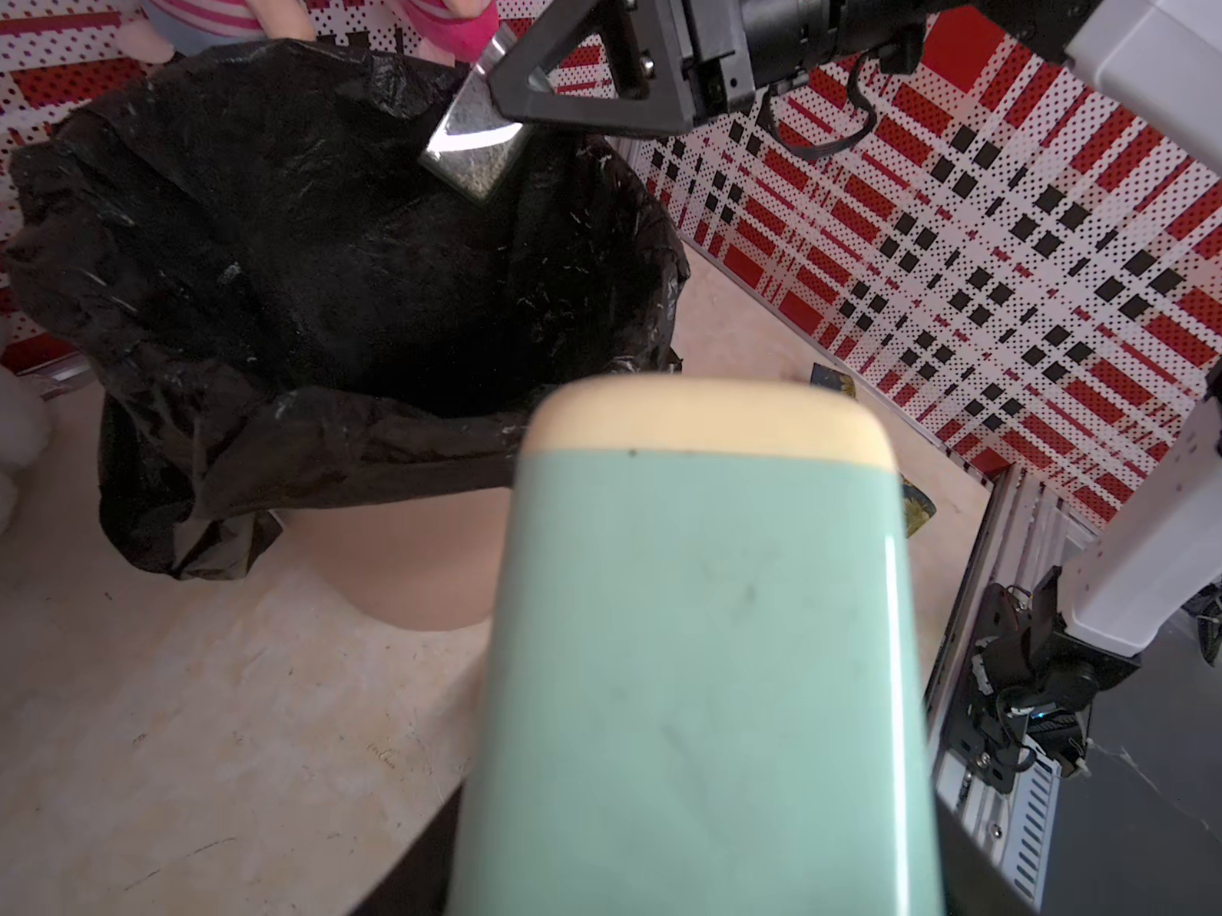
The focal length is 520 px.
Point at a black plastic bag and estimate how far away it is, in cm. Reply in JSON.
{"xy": [329, 329], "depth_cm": 32.9}
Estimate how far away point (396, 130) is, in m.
0.29
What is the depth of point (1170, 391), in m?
0.59
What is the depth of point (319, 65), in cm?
25.5
